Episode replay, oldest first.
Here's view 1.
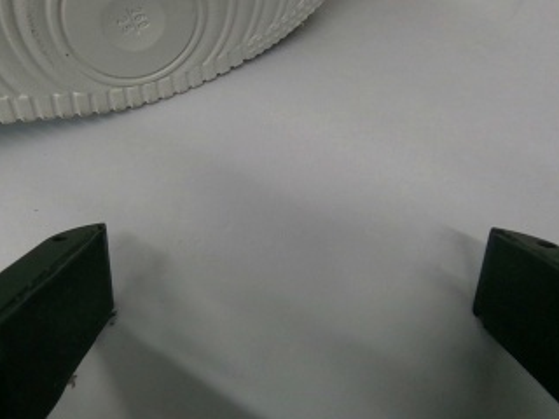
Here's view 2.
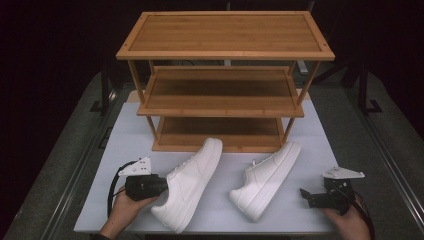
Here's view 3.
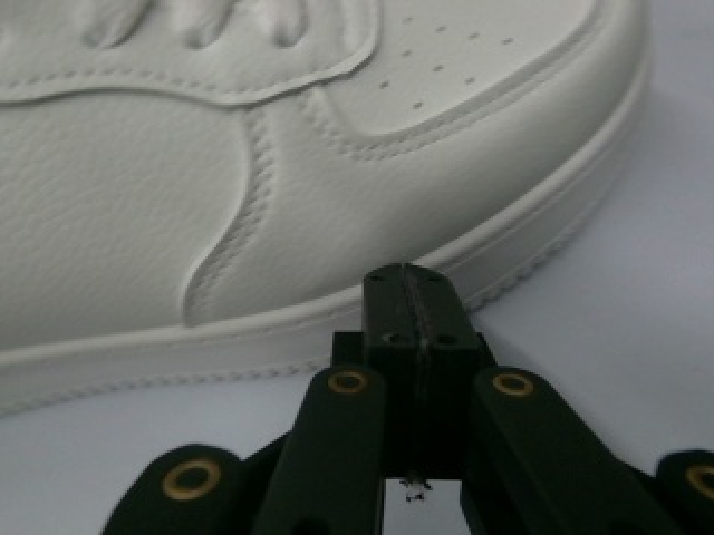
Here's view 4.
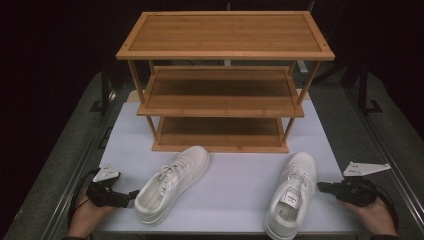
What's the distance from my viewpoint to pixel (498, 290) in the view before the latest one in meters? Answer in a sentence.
The distance between the camera and pixel (498, 290) in the view before the latest one comes out to 0.14 m.
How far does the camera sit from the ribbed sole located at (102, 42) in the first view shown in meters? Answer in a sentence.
The distance between the lens and the ribbed sole located at (102, 42) in the first view shown is 0.10 m.
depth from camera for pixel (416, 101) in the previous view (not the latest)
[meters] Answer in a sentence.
Seen from the camera, pixel (416, 101) in the previous view (not the latest) lies at a depth of 0.11 m.
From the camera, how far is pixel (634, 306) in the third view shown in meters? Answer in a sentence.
The range from the camera to pixel (634, 306) in the third view shown is 0.13 m.
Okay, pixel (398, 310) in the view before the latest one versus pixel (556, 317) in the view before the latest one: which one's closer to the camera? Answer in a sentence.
In the depth comparison of pixel (398, 310) in the view before the latest one and pixel (556, 317) in the view before the latest one, the closer one is pixel (398, 310) in the view before the latest one.
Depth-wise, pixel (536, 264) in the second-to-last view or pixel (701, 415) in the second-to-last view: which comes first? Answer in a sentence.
Between pixel (536, 264) in the second-to-last view and pixel (701, 415) in the second-to-last view, the one more in the foreground is pixel (701, 415) in the second-to-last view.
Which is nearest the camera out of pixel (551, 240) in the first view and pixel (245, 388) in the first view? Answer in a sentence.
From the camera's viewpoint, the closer of pixel (551, 240) in the first view and pixel (245, 388) in the first view is pixel (245, 388) in the first view.
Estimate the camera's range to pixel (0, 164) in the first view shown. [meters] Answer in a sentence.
From where the picture was taken, pixel (0, 164) in the first view shown is about 0.11 m away.
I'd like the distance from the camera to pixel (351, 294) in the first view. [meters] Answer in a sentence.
Relative to the camera, pixel (351, 294) in the first view sits at a depth of 0.10 m.
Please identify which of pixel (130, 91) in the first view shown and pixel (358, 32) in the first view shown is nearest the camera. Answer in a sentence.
Between pixel (130, 91) in the first view shown and pixel (358, 32) in the first view shown, the lens is nearest to pixel (130, 91) in the first view shown.
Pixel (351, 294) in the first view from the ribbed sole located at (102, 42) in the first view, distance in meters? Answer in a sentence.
The distance separating pixel (351, 294) in the first view and the ribbed sole located at (102, 42) in the first view is roughly 0.10 m.
